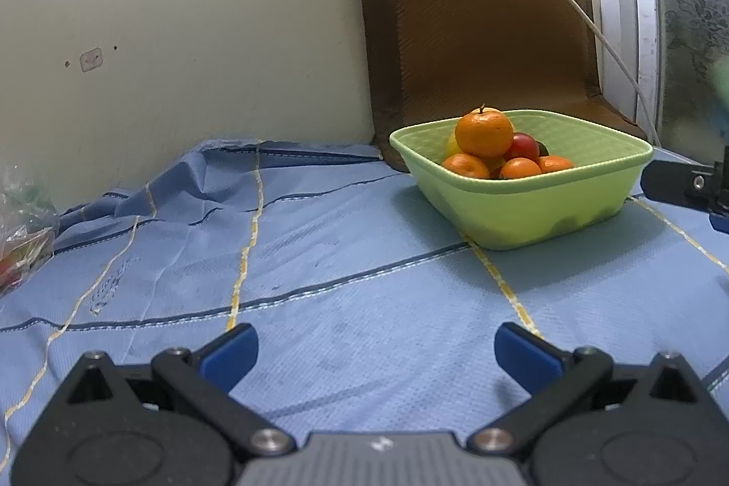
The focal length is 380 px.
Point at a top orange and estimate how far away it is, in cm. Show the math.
Pixel: (483, 133)
Opposite edges: (457, 122), (511, 142)
Apparent size = √((511 − 457)² + (142 − 122)²) = 58 px
Physical size ≈ 4.2 cm
Depth = focal length × physical size / apparent size = 380 × 4.2 / 58 = 27.5 cm
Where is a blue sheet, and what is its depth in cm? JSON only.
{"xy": [376, 315], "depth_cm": 20.1}
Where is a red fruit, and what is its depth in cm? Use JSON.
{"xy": [523, 147], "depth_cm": 26.5}
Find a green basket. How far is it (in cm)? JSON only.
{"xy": [523, 212], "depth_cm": 21.2}
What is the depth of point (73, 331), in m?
0.207
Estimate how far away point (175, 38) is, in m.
0.360
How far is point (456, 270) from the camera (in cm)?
22.5
